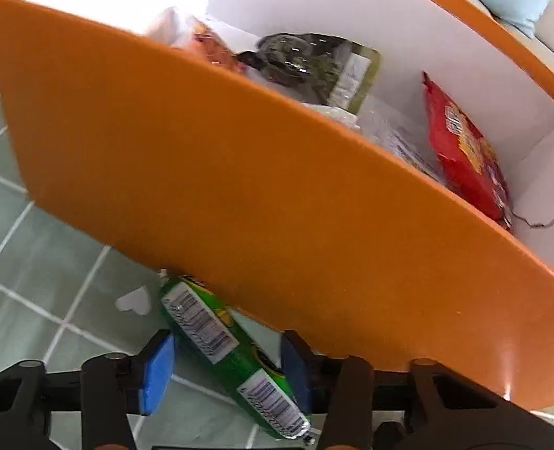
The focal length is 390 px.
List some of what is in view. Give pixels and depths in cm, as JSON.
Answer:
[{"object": "green snack stick", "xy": [226, 348], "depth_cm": 15.1}]

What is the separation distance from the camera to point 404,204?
0.093m

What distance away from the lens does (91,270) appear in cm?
16.6

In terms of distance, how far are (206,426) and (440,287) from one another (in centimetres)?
11.1

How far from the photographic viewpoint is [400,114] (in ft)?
1.002

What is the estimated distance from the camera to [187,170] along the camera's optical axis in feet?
0.358

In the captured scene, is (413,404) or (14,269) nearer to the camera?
(413,404)

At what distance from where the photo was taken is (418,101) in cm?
29.1

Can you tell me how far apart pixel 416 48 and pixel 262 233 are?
0.220 meters

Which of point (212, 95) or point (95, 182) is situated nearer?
point (212, 95)

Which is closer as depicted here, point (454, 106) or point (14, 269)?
point (14, 269)

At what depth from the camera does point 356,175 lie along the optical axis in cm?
9.1

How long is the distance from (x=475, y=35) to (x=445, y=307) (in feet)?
0.709

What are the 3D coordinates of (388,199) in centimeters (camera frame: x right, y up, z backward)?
(2.7, 0.6, -9.3)

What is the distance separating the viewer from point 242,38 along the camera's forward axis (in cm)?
28.5

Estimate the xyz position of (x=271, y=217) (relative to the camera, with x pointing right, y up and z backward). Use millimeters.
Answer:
(-2, 2, -113)

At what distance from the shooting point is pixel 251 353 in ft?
0.498

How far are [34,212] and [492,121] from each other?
0.324 m
